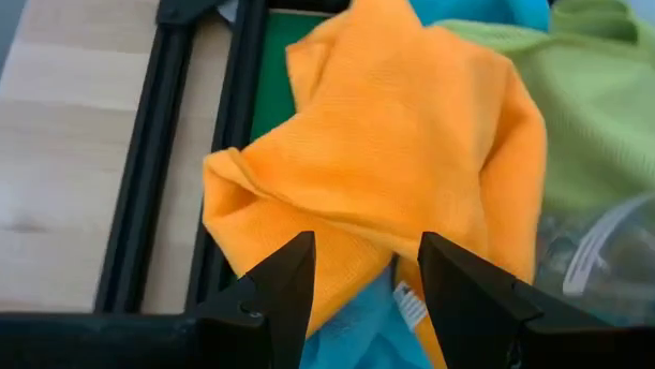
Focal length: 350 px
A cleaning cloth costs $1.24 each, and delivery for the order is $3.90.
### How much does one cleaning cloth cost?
$1.24

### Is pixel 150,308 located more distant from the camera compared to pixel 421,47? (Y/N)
Y

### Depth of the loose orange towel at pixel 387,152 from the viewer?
15.6cm

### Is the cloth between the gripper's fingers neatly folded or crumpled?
It is crumpled, with loose, uneven folds.

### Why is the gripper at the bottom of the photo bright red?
It isn't red; it's black.

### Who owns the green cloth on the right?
The photo can't tell us that.

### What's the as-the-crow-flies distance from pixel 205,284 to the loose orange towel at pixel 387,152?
14.0cm

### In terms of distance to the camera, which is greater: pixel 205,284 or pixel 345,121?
Pixel 205,284

